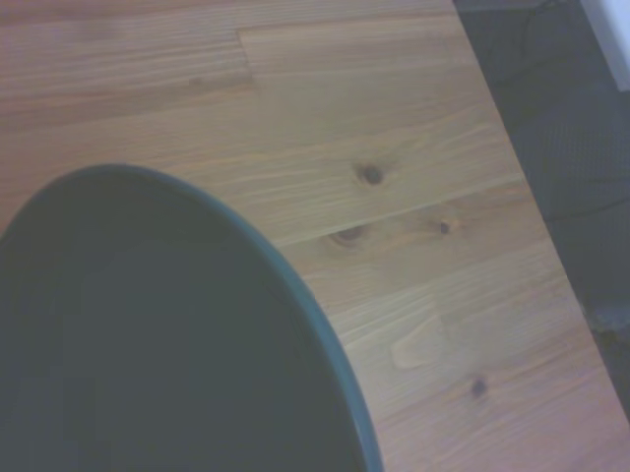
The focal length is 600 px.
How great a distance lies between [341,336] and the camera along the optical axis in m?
0.34

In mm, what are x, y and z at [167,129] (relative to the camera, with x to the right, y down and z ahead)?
(-81, -62, 339)

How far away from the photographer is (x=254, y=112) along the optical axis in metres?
0.36

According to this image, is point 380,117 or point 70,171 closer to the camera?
point 70,171

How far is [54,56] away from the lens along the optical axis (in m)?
0.33

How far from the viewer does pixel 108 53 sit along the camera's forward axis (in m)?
0.34

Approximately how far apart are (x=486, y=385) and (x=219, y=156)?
8.42 inches

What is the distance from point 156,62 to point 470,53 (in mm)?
234

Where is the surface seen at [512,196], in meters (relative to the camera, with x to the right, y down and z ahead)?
(0.140, -0.030, 0.429)

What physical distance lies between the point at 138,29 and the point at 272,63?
8.1 cm

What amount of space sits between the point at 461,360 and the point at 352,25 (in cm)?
23.4

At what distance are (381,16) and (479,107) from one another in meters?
0.10

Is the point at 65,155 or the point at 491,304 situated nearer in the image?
the point at 65,155

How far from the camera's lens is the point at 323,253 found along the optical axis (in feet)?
1.17

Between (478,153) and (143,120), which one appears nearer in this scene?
(143,120)

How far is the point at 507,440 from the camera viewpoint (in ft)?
1.22

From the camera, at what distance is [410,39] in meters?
0.43

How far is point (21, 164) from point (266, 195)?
128 mm

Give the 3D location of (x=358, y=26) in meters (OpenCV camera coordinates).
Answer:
(0.031, -0.146, 0.416)

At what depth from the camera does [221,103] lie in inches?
14.06

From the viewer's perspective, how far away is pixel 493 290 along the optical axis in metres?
0.40
